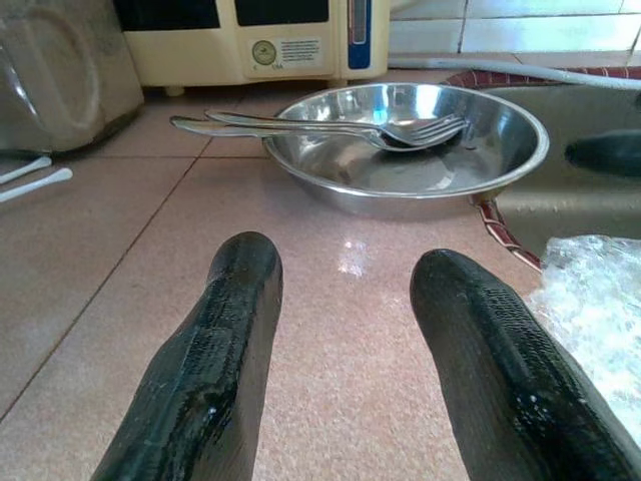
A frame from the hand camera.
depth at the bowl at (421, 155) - 28.2 centimetres
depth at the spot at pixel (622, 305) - 13.5 centimetres
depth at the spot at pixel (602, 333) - 12.9 centimetres
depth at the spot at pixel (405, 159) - 28.1 centimetres
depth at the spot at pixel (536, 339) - 6.5 centimetres
